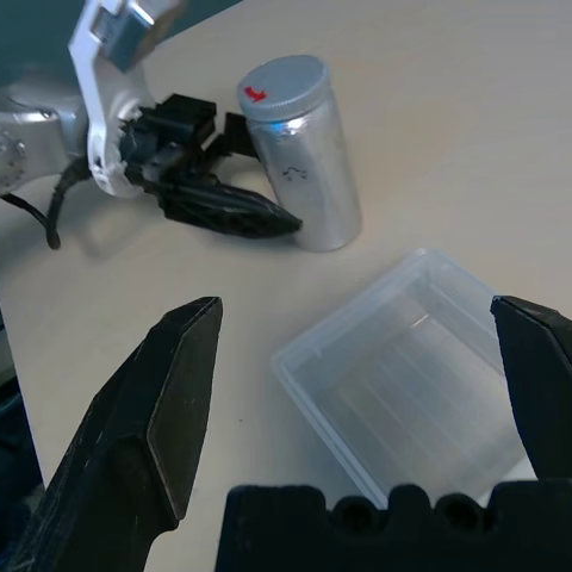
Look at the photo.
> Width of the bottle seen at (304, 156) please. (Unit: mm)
47 mm
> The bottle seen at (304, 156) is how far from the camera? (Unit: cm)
25.6 cm
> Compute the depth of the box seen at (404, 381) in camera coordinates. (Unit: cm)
24.1 cm
